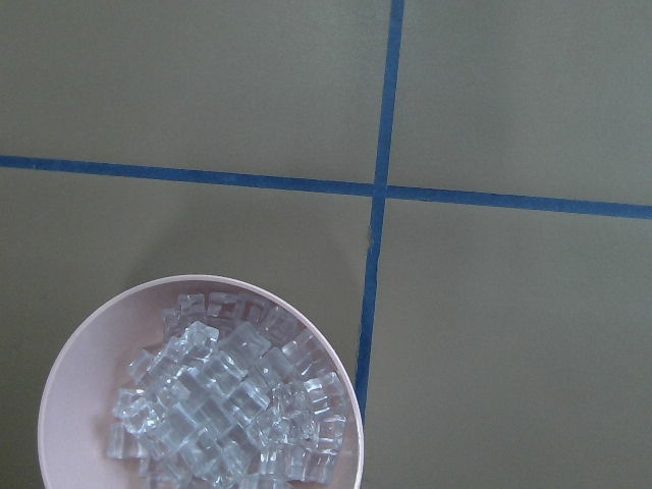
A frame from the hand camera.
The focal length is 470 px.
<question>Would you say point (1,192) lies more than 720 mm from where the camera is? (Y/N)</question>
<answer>N</answer>
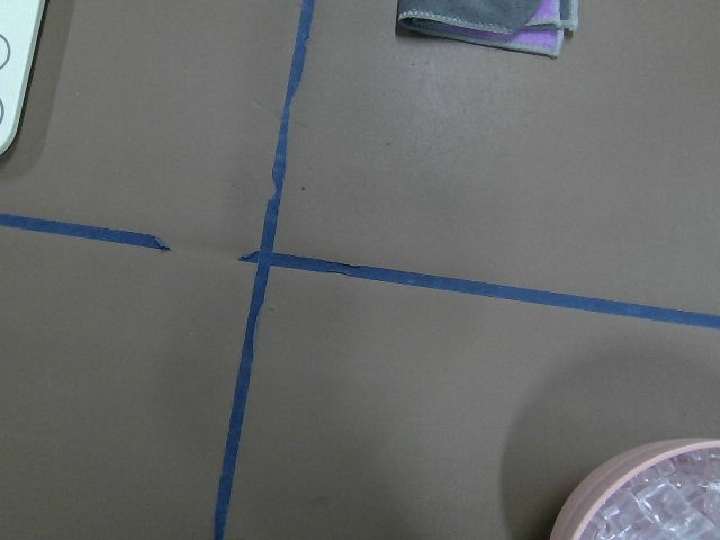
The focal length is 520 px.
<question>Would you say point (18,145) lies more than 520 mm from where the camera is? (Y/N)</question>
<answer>N</answer>
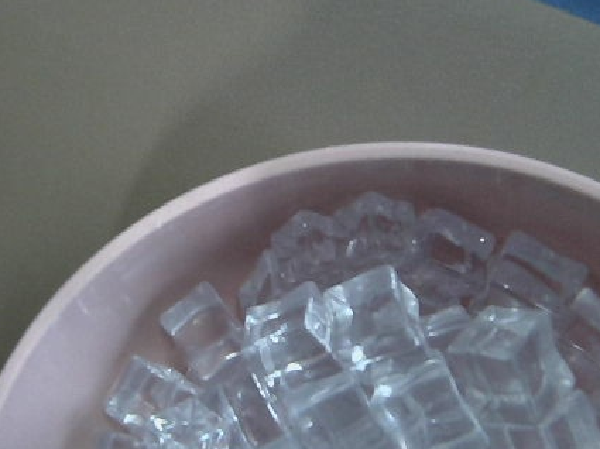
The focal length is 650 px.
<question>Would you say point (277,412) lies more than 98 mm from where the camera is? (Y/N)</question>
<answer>Y</answer>
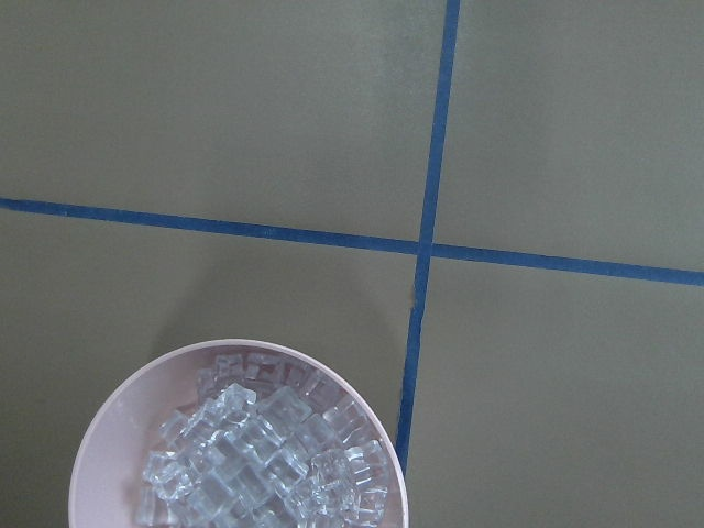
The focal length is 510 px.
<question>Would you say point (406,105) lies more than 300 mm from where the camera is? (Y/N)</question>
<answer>Y</answer>
